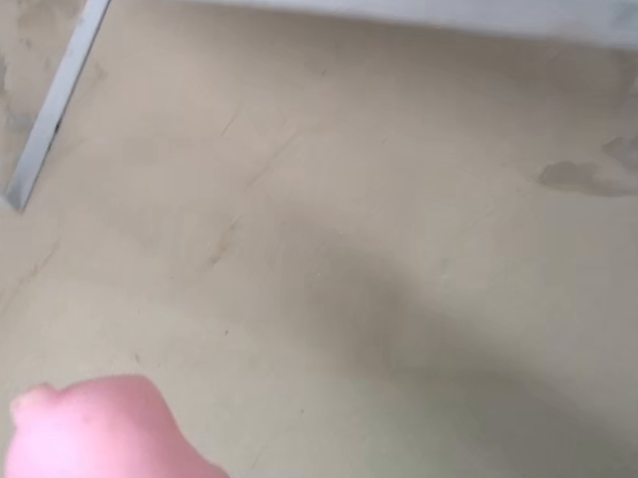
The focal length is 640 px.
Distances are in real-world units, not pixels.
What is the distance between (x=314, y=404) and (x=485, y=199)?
0.346ft

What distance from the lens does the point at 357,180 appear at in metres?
0.288

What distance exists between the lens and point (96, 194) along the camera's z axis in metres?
0.282

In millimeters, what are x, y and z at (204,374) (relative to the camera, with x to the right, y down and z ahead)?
(-47, 50, 254)

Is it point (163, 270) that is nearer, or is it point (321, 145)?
point (163, 270)

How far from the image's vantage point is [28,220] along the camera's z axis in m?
0.276

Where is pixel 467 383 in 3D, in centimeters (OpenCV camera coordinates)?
(4.9, 4.9, 25.9)

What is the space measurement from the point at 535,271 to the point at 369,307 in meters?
0.063

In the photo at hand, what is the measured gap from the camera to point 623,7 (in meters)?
0.120

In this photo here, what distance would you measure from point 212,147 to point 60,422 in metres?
0.210

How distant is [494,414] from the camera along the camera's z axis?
0.256 m

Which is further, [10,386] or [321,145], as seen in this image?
[321,145]

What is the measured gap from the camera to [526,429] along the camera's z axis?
0.254 metres

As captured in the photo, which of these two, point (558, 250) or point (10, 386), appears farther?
point (558, 250)

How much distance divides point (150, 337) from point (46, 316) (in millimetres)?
48

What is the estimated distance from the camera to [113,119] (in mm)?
297

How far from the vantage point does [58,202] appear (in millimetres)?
280

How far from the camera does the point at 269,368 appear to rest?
256 millimetres

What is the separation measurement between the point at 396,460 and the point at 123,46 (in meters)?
0.219

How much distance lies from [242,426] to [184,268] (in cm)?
6.5

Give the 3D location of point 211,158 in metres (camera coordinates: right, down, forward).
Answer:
(-0.051, -0.035, 0.291)
